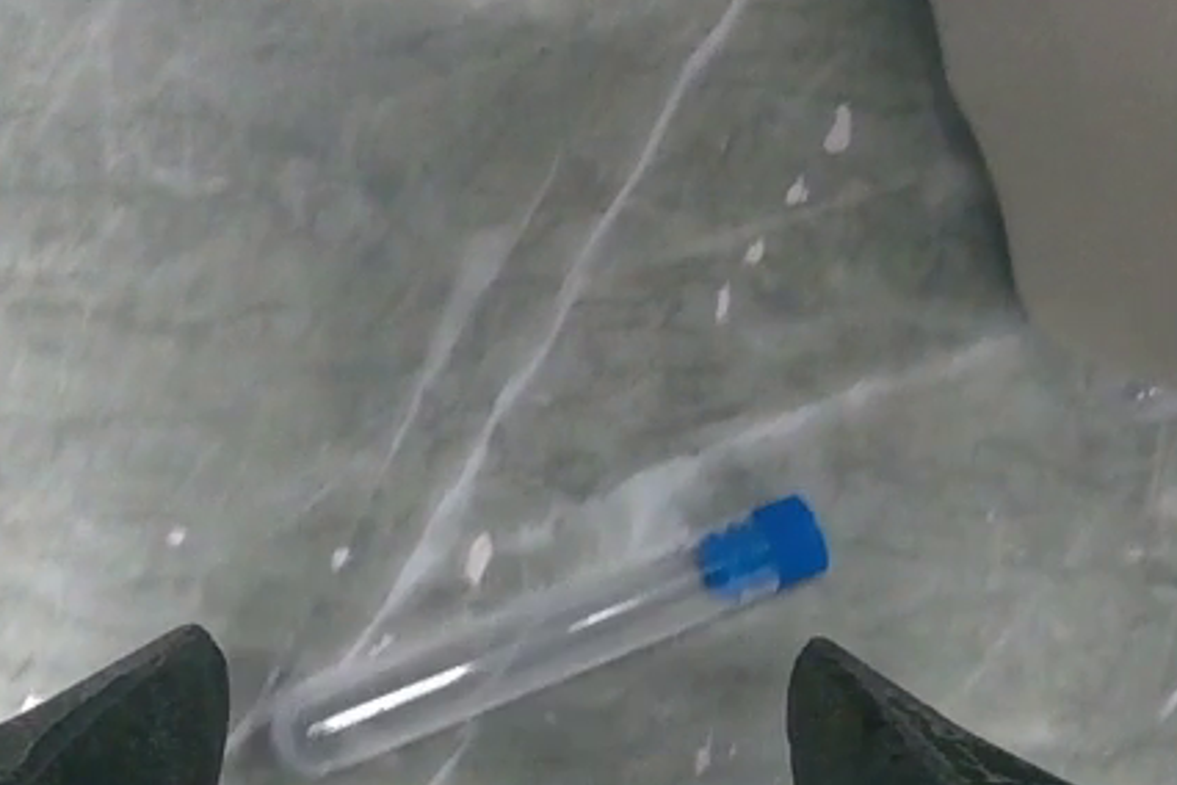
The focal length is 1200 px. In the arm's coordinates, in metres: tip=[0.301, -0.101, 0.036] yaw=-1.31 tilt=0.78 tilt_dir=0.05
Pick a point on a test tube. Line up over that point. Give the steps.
Test tube: pixel (396, 697)
Where the gripper would land: (471, 610)
Error right in the picture ≈ -0.011 m
Error up in the picture ≈ -0.014 m
Picture right, in the arm's axes = (cos(yaw), sin(yaw)) = (cos(-1.31), sin(-1.31)) = (0.258, -0.966)
Picture up, in the arm's axes = (-sin(yaw), cos(yaw)) = (0.966, 0.258)
Move = error right · picture right + error up · picture up = -0.011 · (0.258, -0.966) + (-0.014) · (0.966, 0.258) = (-0.016, 0.007) m
New position = tip + move = (0.301, -0.101) + (-0.016, 0.007) = (0.285, -0.094) m
Distance to move = √((-0.016)² + 0.007²) = 0.017 m
Lined up before moving (within 0.02 m)? 0.017 < 0.02, so yes
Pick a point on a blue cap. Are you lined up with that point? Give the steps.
Blue cap: pixel (763, 554)
Where the gripper would land: (471, 610)
Error right in the picture ≈ 0.042 m
Error up in the picture ≈ 0.009 m
Picture right, in the arm's axes = (cos(yaw), sin(yaw)) = (cos(-1.31), sin(-1.31)) = (0.258, -0.966)
Picture up, in the arm's axes = (-sin(yaw), cos(yaw)) = (0.966, 0.258)
Move = error right · picture right + error up · picture up = 0.042 · (0.258, -0.966) + 0.009 · (0.966, 0.258) = (0.020, -0.038) m
New position = tip + move = (0.301, -0.101) + (0.020, -0.038) = (0.321, -0.139) m
Distance to move = √(0.020² + (-0.038)²) = 0.043 m
Lined up (within 0.02 m)? 0.043 ≥ 0.02, so no
